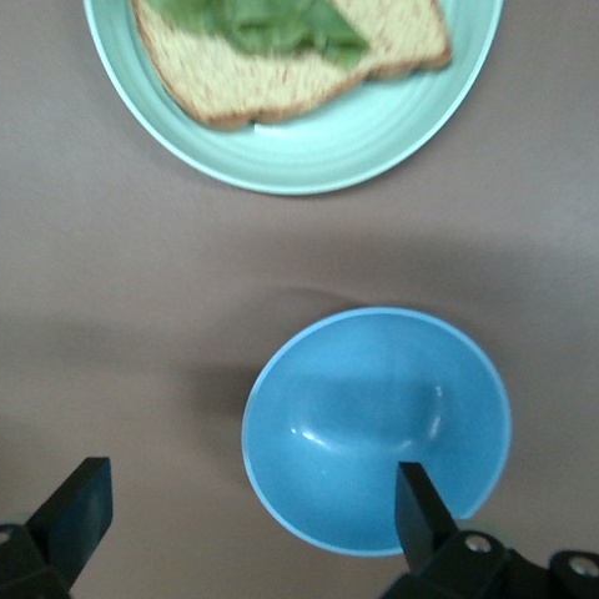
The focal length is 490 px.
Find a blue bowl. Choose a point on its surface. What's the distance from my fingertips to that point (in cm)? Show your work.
Where the fingertips would meet: pixel (254, 487), depth ≈ 16.4 cm
Blue bowl: pixel (376, 387), depth ≈ 28.6 cm
Forward = object depth - fingertip depth = 28.6 - 16.4 = 12.2 cm
Right of the fingertips ≈ 6.4 cm
Down from the fingertips ≈ -1.3 cm
Straight-line distance = sqrt(forward^2 + right^2 + down^2) = sqrt(12.2^2 + 6.4^2 + (-1.3)^2) = 13.8 cm
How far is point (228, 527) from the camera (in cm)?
31.3
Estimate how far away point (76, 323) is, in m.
0.286
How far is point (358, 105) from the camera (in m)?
0.255
